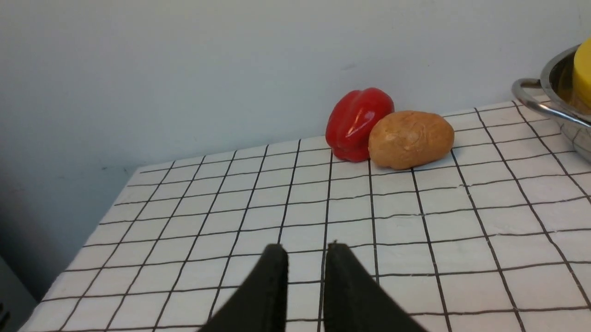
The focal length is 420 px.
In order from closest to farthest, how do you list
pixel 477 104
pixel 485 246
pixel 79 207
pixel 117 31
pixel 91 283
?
pixel 485 246, pixel 91 283, pixel 117 31, pixel 477 104, pixel 79 207

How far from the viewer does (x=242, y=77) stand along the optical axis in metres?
0.540

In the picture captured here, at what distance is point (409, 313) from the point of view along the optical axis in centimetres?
31.7

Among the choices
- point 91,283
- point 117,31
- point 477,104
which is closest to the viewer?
point 91,283

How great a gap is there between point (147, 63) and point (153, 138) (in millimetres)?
108

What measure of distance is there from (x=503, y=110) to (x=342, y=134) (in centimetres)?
22.0

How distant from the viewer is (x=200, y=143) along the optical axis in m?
0.609

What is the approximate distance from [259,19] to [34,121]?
0.348 metres

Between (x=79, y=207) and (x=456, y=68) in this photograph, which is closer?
(x=456, y=68)

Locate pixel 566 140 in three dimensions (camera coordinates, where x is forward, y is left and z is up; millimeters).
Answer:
(458, -294, 33)

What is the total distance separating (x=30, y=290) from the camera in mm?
766

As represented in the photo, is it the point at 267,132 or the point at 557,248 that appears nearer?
the point at 557,248

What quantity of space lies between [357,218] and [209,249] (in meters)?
0.156

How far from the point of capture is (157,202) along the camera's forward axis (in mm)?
537

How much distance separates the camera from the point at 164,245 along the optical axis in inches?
17.90

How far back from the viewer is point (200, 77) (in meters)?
0.542

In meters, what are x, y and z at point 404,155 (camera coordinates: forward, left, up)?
(0.453, -0.116, 0.017)

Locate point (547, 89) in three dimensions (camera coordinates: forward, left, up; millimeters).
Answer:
(412, -246, 80)

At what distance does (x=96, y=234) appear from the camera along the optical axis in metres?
0.501

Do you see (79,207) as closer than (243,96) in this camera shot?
No

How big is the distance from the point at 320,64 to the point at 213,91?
0.146m

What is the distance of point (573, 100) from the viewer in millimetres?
420

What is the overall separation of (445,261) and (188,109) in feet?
1.254
